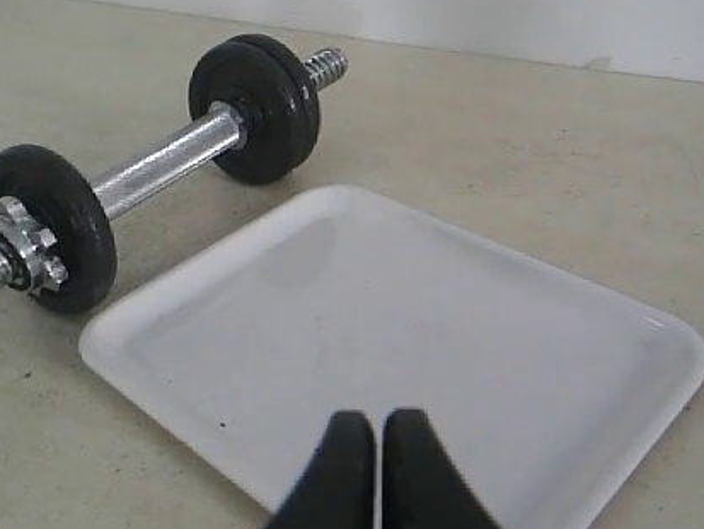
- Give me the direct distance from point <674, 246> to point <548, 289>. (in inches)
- 3.3 inches
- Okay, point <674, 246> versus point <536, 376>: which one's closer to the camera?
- point <536, 376>
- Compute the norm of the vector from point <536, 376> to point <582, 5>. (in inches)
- 14.5 inches
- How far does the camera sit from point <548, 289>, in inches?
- 17.2 inches
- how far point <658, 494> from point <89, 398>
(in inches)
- 10.2 inches
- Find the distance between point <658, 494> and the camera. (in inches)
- 13.0 inches
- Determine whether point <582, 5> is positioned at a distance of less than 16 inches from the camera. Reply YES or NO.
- NO
